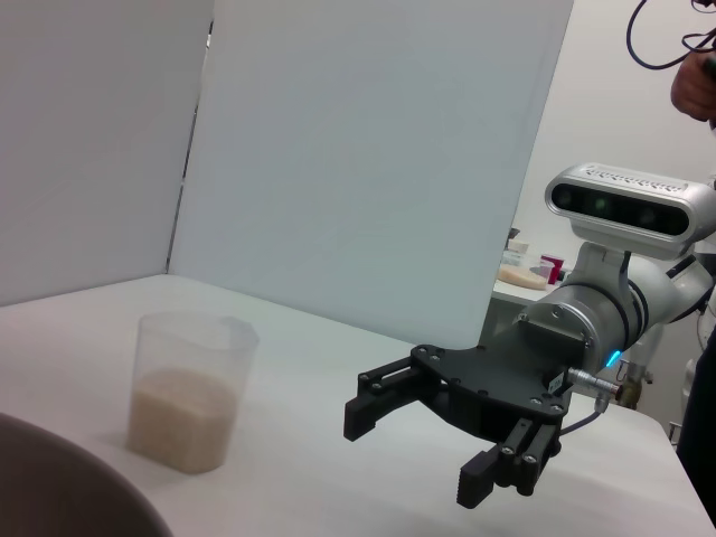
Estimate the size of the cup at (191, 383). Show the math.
Real size ≈ 9.2 cm
Edge pixels: (181, 471), (200, 313)
Size in pixels = √((200 - 181)² + (471 - 313)²) = 159 px
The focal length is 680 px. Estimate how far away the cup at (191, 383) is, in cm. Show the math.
Distance from the camera = focal length · real size / size in pixels = 680 · 9.2 / 159 = 39.3 cm
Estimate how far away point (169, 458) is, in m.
0.40
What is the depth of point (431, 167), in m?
0.78
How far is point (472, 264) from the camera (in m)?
0.78
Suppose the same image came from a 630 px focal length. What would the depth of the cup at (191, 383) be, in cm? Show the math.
Distance from the camera = focal length · real size / size in pixels = 630 · 9.2 / 159 = 36.5 cm
